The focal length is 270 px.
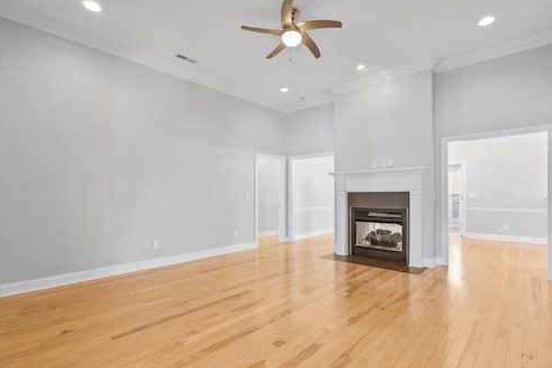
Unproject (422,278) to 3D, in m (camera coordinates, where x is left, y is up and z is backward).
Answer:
(-2.06, -1.32, -3.62)

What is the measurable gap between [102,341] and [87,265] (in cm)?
204

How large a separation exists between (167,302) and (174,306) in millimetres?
145

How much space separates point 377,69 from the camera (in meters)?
4.69

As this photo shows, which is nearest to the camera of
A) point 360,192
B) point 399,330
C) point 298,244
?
point 399,330

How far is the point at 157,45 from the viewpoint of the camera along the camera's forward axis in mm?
4219

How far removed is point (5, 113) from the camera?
137 inches

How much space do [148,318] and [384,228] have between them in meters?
3.90

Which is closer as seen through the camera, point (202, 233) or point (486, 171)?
point (202, 233)

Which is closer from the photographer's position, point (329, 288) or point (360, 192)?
point (329, 288)

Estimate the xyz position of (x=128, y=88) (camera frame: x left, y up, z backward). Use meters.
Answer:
(2.22, 1.44, -4.45)

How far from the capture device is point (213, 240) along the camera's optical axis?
534 cm

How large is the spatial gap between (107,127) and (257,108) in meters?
3.06

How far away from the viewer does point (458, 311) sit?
2513 millimetres

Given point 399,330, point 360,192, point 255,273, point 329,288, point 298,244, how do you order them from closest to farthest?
point 399,330 → point 329,288 → point 255,273 → point 360,192 → point 298,244

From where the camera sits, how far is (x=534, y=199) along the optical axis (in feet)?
20.0

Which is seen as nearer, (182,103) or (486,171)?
(182,103)

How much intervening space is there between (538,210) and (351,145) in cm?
500

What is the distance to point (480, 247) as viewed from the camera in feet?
18.5

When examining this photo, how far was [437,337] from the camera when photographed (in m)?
2.07

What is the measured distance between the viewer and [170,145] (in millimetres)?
4830

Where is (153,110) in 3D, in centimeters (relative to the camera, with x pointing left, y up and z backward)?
(197, 117, -468)

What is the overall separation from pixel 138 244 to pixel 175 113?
2.27 m
